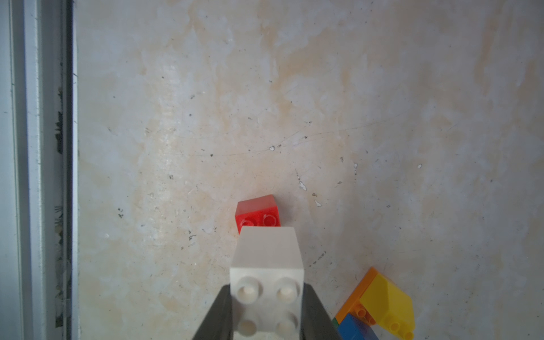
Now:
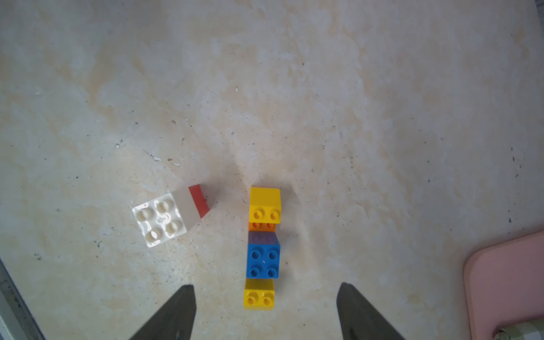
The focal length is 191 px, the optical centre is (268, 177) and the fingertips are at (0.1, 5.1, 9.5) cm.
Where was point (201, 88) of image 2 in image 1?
[388, 143]
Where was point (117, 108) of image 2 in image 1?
[296, 108]
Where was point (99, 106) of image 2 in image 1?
[280, 94]
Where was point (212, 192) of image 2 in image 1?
[331, 250]
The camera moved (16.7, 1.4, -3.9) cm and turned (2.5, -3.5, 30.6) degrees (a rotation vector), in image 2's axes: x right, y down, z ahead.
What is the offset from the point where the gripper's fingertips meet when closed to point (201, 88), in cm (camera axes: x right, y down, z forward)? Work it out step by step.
In image 1: (388, 143)
Lens distortion: small
With the camera's turn undone = (388, 143) rotated by (-2.5, 3.5, -30.6) degrees = (369, 90)
Shift in x = 369 - 201 = 168 px
Pixels from centre = 369 - 268 = 101 px
Depth = (focal length · move right - pixels from centre · move ahead) / shift = (191 · 16.7 - 101 · (-3.9)) / 168 = (3189.7 - (-393.9)) / 168 = 3583.6 / 168 = 21.3 cm
Right of the camera ≈ -7.5 cm
Down from the camera ≈ -9.3 cm
From the fingertips = (right, down, depth) - fingertips = (-7.5, -9.3, 21.3) - (0.1, 5.1, 9.5) = (-7.6, -14.4, 11.8) cm
Is that point where the fingertips would close? no
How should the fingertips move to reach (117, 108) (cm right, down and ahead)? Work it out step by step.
In image 1: (296, 108)
Lens distortion: small
With the camera's turn undone = (296, 108) rotated by (-2.5, 3.5, -30.6) degrees = (270, 109)
Shift in x = 270 - 117 = 153 px
Pixels from centre = 270 - 268 = 2 px
Depth = (focal length · move right - pixels from centre · move ahead) / shift = (191 · 16.7 - 2 · (-3.9)) / 153 = (3189.7 - (-7.8)) / 153 = 3197.5 / 153 = 20.9 cm
Right of the camera ≈ -16.6 cm
Down from the camera ≈ -7.1 cm
From the fingertips = (right, down, depth) - fingertips = (-16.6, -7.1, 20.9) - (0.1, 5.1, 9.5) = (-16.7, -12.2, 11.4) cm
Is that point where the fingertips would close? no
